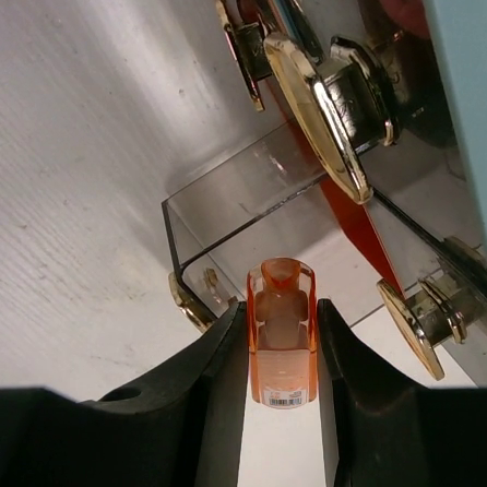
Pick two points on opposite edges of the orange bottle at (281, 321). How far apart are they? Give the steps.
Physical size ≈ 5.0 cm
Opposite edges: (279, 258), (285, 407)
Apparent size = √((285 − 279)² + (407 − 258)²) = 149 px
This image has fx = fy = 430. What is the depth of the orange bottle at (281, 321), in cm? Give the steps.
Depth = focal length × physical size ÷ apparent size = 430 × 5.0 ÷ 149 = 14.4 cm
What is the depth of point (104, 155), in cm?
18.8
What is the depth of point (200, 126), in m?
0.195
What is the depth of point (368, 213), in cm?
15.6
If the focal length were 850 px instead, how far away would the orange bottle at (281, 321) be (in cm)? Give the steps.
Depth = focal length × physical size ÷ apparent size = 850 × 5.0 ÷ 149 = 28.5 cm
